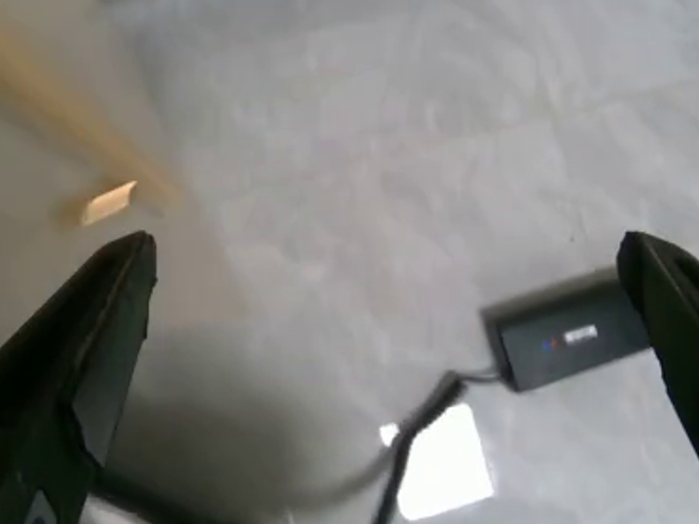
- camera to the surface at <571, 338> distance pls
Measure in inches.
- 30.9 in
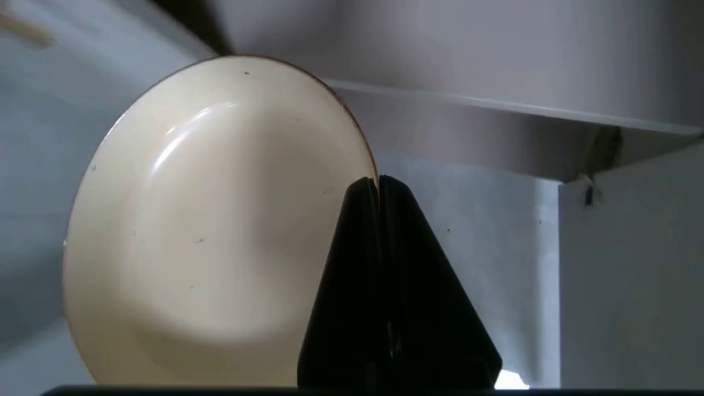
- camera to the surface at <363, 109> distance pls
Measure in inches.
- 25.1 in
